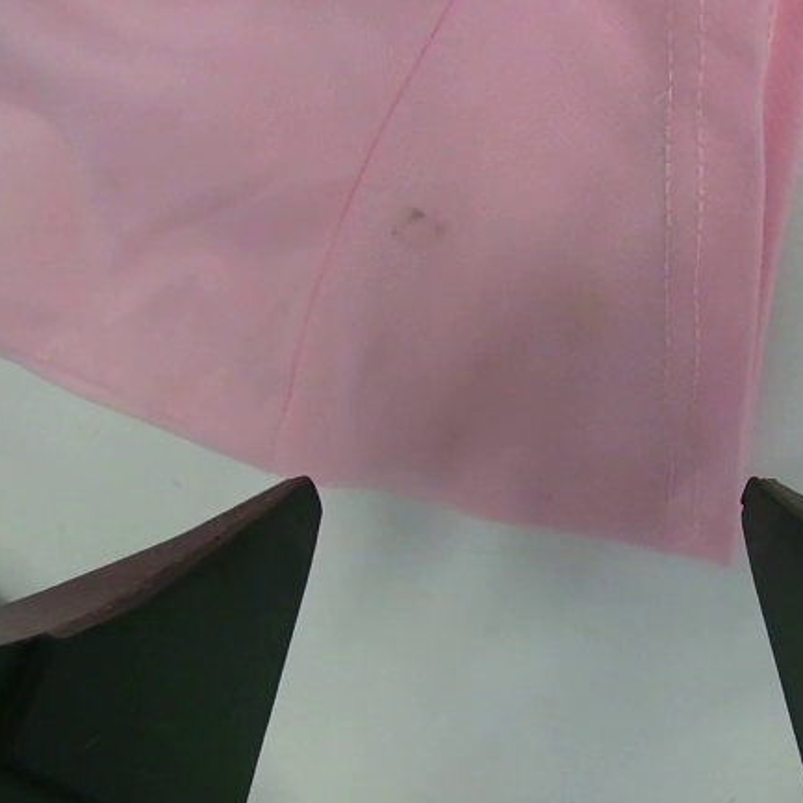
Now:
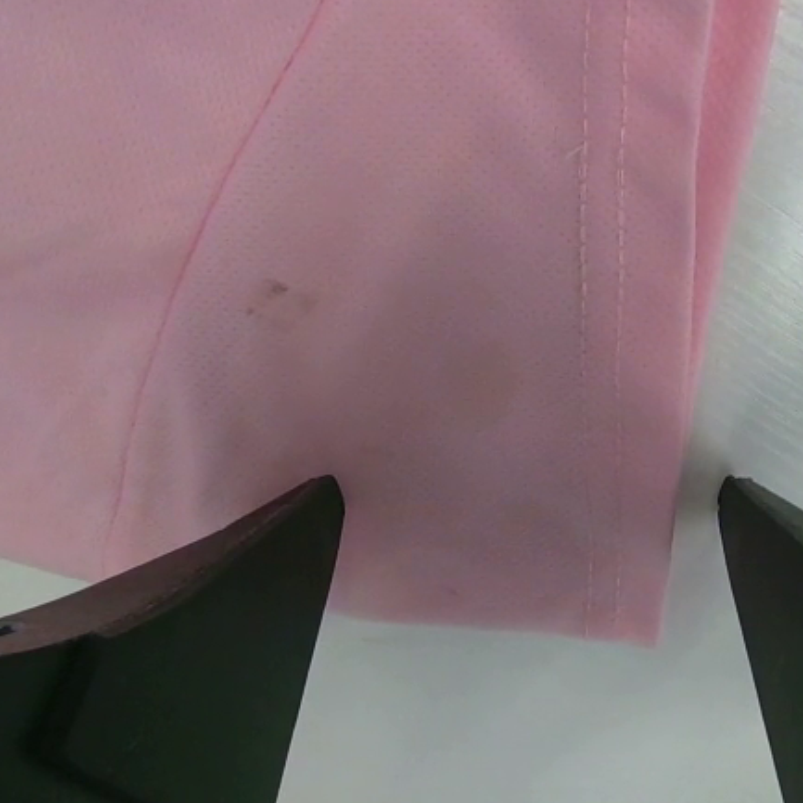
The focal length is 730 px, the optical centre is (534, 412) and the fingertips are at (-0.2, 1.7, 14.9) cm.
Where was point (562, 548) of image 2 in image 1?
[644, 462]
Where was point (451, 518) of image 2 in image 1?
[550, 425]
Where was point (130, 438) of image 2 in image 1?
[301, 344]
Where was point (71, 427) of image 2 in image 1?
[260, 336]
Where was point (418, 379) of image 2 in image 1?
[528, 300]
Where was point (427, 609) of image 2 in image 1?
[526, 509]
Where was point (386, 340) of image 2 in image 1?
[503, 267]
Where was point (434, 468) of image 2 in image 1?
[538, 378]
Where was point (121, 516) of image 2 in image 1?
[290, 412]
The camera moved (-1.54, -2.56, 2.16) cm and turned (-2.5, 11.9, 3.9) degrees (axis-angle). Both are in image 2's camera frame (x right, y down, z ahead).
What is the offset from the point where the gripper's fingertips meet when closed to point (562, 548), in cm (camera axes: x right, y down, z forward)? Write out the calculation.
Match in image 1: (644, 462)
Lens distortion: small
Without the rotation = (644, 462) rotated by (2.5, -11.9, -3.9) degrees = (494, 427)
Disparity in y = 427 − 548 = -121 px
Pixels from centre = 427 − 412 = 15 px
Depth = (focal length × move down − pixels from centre × move ahead) / disparity = (730 × (-2.56) − 15 × 2.16) / (-121) = (-1868.8 − 32.4) / (-121) = -1901.2 / (-121) = 15.7 cm
Right of the camera = (x − centre x) × depth / focal length = (562 − 534) × 15.7 / 730 = 0.6 cm
Down from the camera = (y − centre y) × depth / focal length = (548 − 412) × 15.7 / 730 = 2.9 cm
Offset = (right, down, depth) − fingertips = (0.6, 2.9, 15.7) − (-0.2, 1.7, 14.9) = (0.8, 1.2, 0.8) cm
Between the fingers? maybe
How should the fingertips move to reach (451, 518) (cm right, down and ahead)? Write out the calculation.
Match in image 1: (550, 425)
Lens distortion: small
Without the rotation = (550, 425) rotated by (2.5, -11.9, -3.9) degrees = (397, 397)
Disparity in y = 397 − 518 = -121 px
Pixels from centre = 397 − 412 = -15 px
Depth = (focal length × move down − pixels from centre × move ahead) / disparity = (730 × (-2.56) − (-15) × 2.16) / (-121) = (-1868.8 − (-32.4)) / (-121) = -1836.4 / (-121) = 15.2 cm
Right of the camera = (x − centre x) × depth / focal length = (451 − 534) × 15.2 / 730 = -1.7 cm
Down from the camera = (y − centre y) × depth / focal length = (518 − 412) × 15.2 / 730 = 2.2 cm
Offset = (right, down, depth) − fingertips = (-1.7, 2.2, 15.2) − (-0.2, 1.7, 14.9) = (-1.5, 0.5, 0.3) cm
Between the fingers? yes
